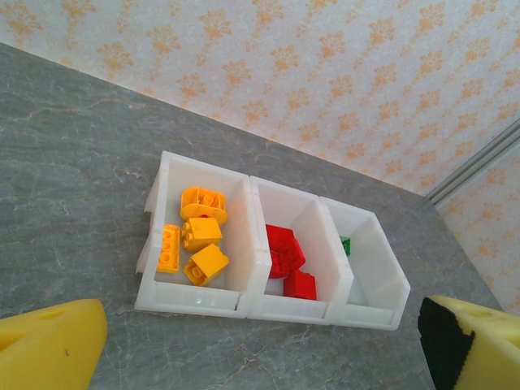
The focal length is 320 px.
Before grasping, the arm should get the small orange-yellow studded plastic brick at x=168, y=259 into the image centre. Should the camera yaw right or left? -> left
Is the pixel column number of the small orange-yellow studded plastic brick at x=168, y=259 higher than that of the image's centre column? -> no
